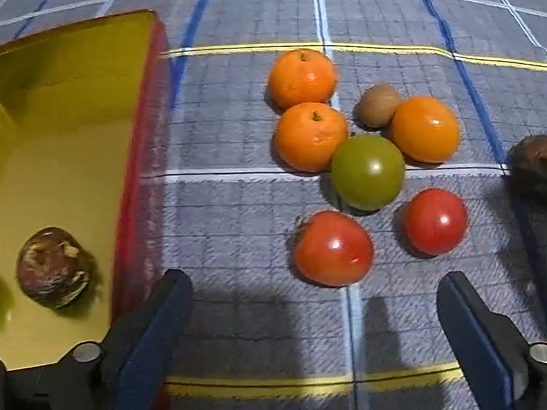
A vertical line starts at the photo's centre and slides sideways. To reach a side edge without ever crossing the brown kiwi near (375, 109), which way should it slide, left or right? left
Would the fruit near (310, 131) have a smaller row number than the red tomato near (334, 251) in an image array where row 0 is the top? yes
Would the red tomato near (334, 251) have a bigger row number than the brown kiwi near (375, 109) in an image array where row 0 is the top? yes
